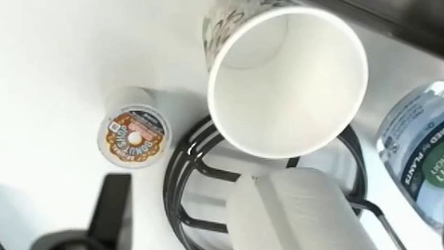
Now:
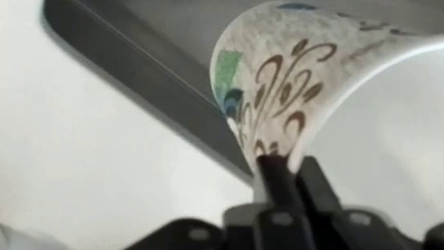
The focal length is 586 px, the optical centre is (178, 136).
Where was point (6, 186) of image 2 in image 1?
[144, 58]
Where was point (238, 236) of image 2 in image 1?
on the gripper
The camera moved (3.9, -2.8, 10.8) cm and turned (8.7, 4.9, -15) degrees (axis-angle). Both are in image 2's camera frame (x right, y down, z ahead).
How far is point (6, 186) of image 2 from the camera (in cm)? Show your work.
Match in image 1: (144, 58)
Lens distortion: small
With the camera's turn undone = (144, 58) rotated by (-8.7, -4.9, 15) degrees = (104, 134)
Disparity in x = 104 - 6 = 98 px
Pixels from centre = 104 - 178 = -74 px
Depth = (focal length * move right - pixels from centre * move ahead) / disparity = (586 * 3.9 - (-74) * 10.8) / 98 = (2285.4 - (-799.2)) / 98 = 3084.6 / 98 = 31.5 cm
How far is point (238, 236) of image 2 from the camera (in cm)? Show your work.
Match in image 1: it moves with the camera, so can't triangulate
Estimated depth ~ 13.0 cm
